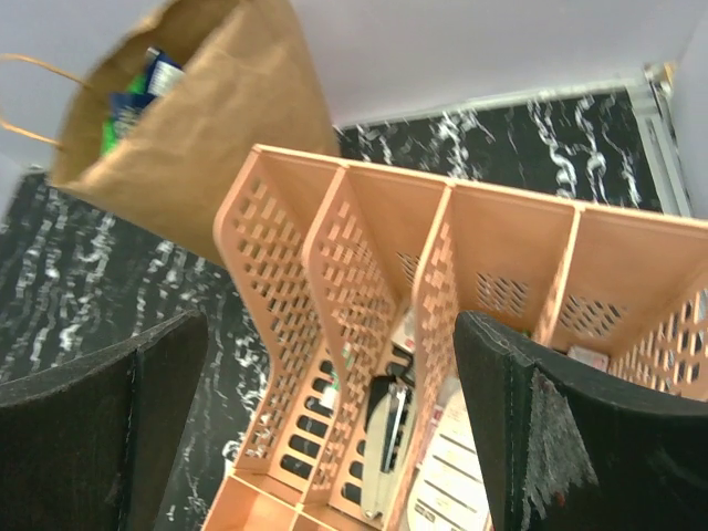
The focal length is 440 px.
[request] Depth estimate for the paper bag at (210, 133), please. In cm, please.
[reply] 39.4 centimeters
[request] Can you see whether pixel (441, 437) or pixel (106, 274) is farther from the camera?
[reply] Pixel (106, 274)
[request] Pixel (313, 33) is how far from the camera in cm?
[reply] 60.0 centimeters
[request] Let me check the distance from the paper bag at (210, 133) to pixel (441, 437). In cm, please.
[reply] 36.8 centimeters
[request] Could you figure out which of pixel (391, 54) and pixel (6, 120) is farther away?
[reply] Pixel (6, 120)
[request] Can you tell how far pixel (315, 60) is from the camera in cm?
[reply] 63.6 centimeters
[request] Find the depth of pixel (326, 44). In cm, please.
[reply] 61.3 centimeters
